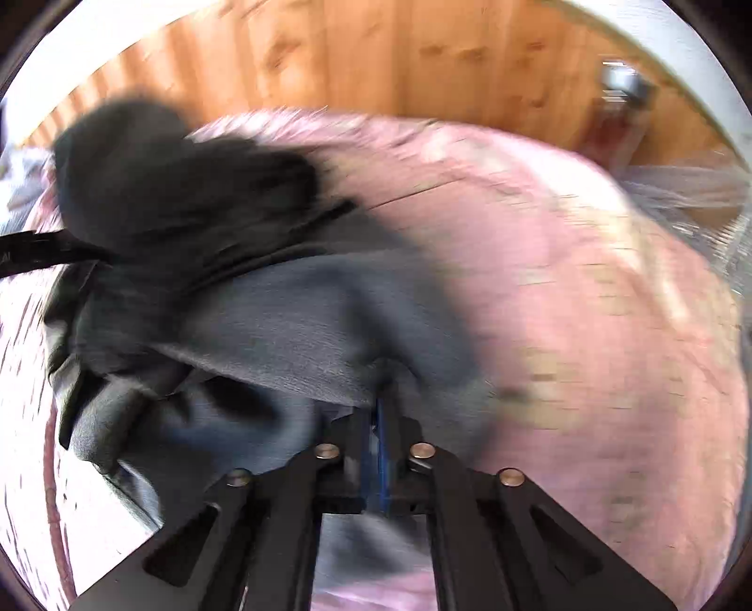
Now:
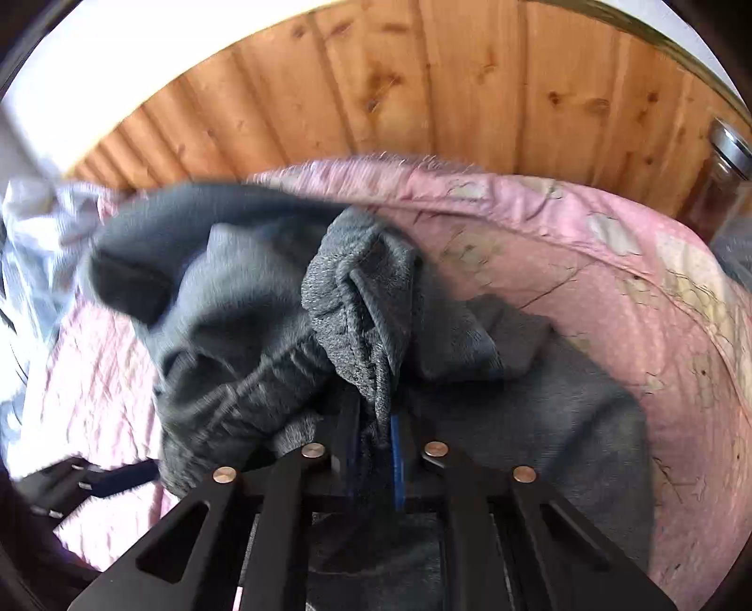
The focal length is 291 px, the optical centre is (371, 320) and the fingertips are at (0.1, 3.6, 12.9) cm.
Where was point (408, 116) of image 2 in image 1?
[304, 73]
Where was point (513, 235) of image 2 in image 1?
[376, 157]
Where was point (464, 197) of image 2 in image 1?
[336, 130]
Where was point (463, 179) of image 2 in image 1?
[340, 118]
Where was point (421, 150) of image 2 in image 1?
[315, 102]
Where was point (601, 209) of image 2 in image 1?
[478, 139]
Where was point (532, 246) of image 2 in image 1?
[395, 164]
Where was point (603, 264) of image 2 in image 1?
[471, 180]
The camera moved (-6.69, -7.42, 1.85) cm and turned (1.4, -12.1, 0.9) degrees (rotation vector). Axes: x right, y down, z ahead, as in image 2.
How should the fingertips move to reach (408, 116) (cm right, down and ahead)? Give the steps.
Match in image 1: (304, 73)
Lens distortion: too large to triangulate
Estimated depth ≈ 23.9 cm
Right of the camera ≈ 3.8 cm
Down from the camera ≈ -20.7 cm
Offset = (right, down, depth) − fingertips = (3.8, -20.7, 23.9) − (0.1, 3.6, 12.9) = (3.7, -24.3, 11.0) cm
Would closing now pinch that exact spot? no
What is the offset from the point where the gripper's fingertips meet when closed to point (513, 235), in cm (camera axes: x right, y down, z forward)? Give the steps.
Match in image 1: (376, 157)
Lens distortion: too large to triangulate
Estimated depth ≈ 22.4 cm
Right of the camera ≈ 12.4 cm
Down from the camera ≈ -7.5 cm
Offset = (right, down, depth) − fingertips = (12.4, -7.5, 22.4) − (0.1, 3.6, 12.9) = (12.3, -11.1, 9.5) cm
Would closing now pinch that exact spot? no
